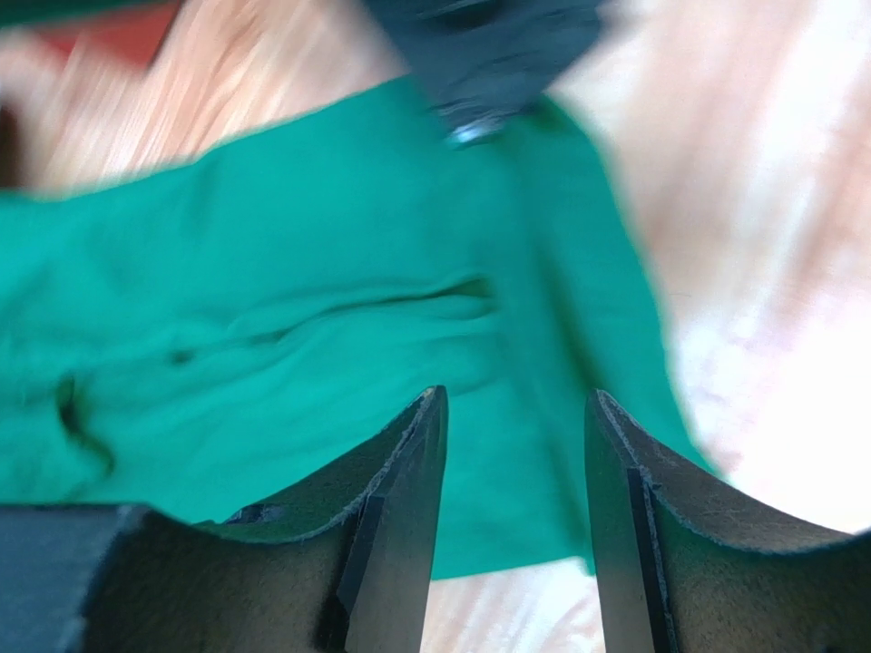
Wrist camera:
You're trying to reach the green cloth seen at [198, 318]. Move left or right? Left.
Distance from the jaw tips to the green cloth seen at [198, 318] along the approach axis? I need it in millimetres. Approx. 101 millimetres.
